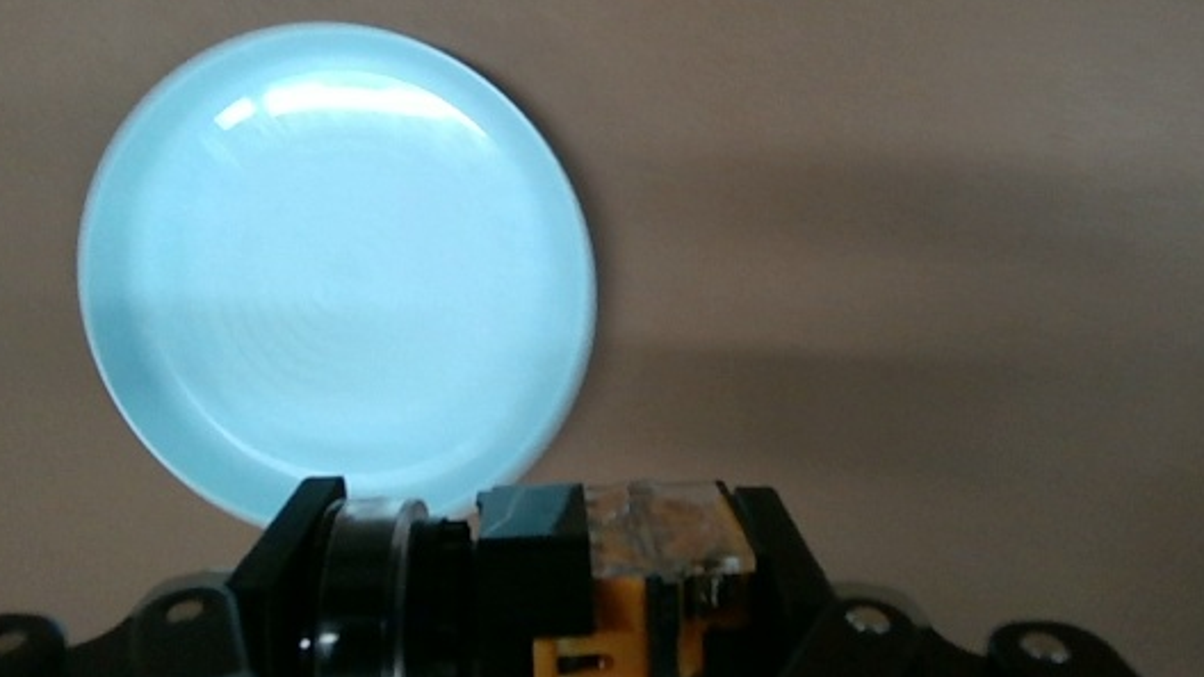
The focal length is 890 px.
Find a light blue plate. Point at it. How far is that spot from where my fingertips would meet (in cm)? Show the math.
Where the fingertips would meet: pixel (540, 546), depth ~ 16.4 cm
Light blue plate: pixel (338, 258), depth ~ 32.3 cm
Ahead = object depth - fingertip depth = 32.3 - 16.4 = 15.9 cm
Right of the fingertips ~ -8.4 cm
Down from the fingertips ~ -4.5 cm
Straight-line distance = sqrt(ahead**2 + right**2 + down**2) = sqrt(15.9**2 + (-8.4)**2 + (-4.5)**2) = 18.5 cm
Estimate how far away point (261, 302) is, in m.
0.33
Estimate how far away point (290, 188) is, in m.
0.32
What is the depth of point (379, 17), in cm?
31.8
